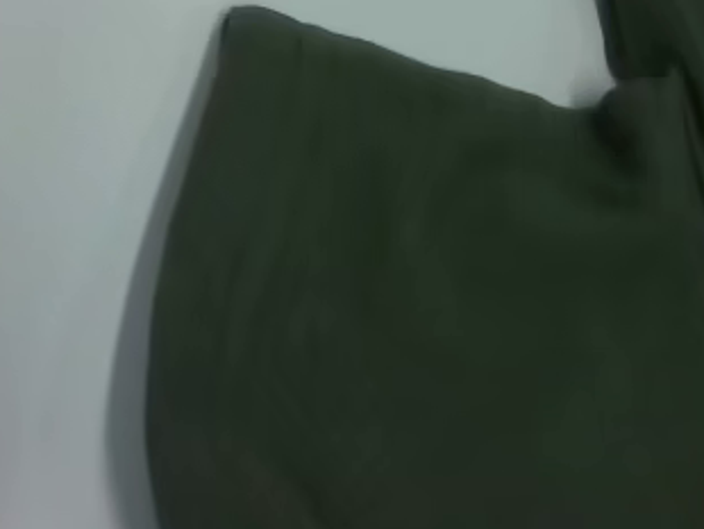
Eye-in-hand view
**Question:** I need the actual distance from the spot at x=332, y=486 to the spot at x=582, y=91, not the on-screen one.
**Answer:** 10.9 centimeters

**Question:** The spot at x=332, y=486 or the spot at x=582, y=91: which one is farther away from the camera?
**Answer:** the spot at x=582, y=91

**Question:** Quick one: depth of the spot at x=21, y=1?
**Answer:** 23.1 centimeters

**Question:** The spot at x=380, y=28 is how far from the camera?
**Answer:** 26.6 centimeters

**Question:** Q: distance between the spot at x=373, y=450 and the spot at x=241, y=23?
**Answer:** 8.2 centimeters

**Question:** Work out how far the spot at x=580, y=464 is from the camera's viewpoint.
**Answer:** 23.9 centimeters

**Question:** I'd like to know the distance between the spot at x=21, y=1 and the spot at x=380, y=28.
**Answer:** 7.1 centimeters

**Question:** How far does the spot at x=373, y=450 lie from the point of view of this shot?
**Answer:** 22.2 centimeters

